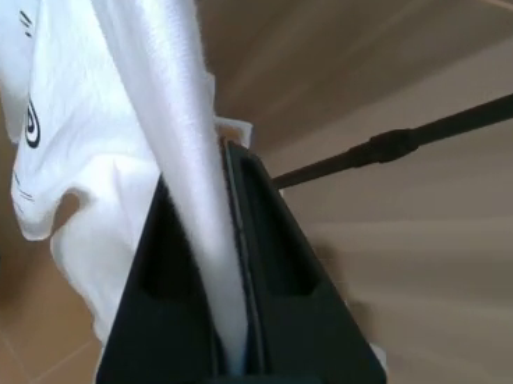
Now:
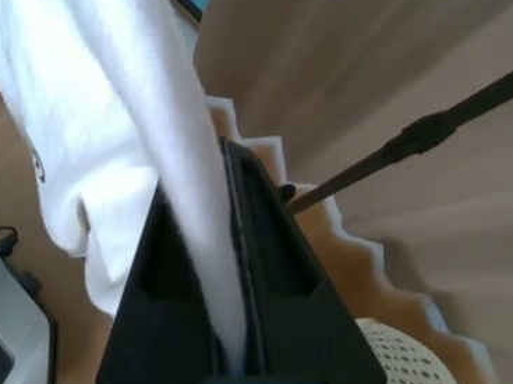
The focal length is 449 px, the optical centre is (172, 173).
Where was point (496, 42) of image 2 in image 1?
[473, 78]
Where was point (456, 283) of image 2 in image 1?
[379, 292]
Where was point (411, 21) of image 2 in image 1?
[402, 40]
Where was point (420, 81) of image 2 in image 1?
[396, 98]
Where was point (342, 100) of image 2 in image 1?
[319, 101]
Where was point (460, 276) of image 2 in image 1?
[385, 286]
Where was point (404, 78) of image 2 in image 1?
[383, 93]
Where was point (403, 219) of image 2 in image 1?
[347, 224]
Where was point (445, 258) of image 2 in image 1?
[375, 267]
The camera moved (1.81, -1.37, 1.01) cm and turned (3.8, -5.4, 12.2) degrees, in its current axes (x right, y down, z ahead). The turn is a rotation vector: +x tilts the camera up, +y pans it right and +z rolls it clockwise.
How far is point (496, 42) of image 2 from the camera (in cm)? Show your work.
In image 1: (473, 78)
Lens distortion: too large to triangulate
Depth ≈ 50.8 cm
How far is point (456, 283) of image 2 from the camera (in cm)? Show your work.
In image 1: (379, 292)
Lens distortion: too large to triangulate
Depth ≈ 97.0 cm
